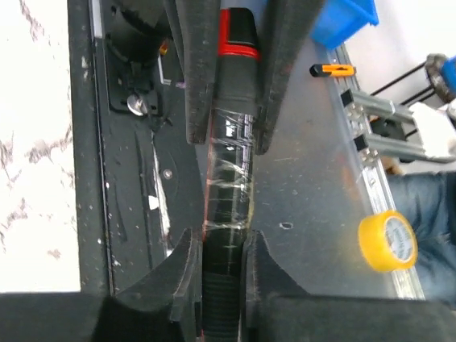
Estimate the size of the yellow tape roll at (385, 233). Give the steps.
Real span ≈ 10.2 cm
Edge pixels: (379, 214), (395, 269)
Apparent span = √((395 - 379)² + (269 - 214)²) = 57 px
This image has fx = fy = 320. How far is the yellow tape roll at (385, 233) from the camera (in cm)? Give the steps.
Distance from the camera = focal length × real span / apparent span = 320 × 10.2 / 57 = 57.3 cm
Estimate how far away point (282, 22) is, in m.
0.098
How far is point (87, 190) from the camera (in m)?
0.345
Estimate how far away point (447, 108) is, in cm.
79.2
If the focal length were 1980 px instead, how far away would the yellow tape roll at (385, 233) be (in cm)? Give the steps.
Distance from the camera = focal length × real span / apparent span = 1980 × 10.2 / 57 = 354.3 cm
